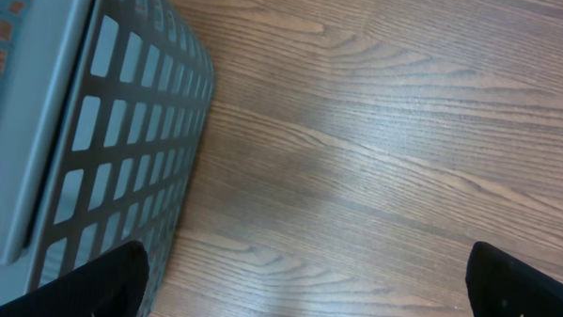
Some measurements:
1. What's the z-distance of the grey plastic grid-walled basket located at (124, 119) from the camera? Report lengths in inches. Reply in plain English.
Approximately 7 in.
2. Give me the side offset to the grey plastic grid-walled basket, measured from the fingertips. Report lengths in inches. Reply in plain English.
4 in to the left, more or less.
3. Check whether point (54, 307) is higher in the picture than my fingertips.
No.
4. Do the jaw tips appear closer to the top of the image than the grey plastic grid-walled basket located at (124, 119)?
No.
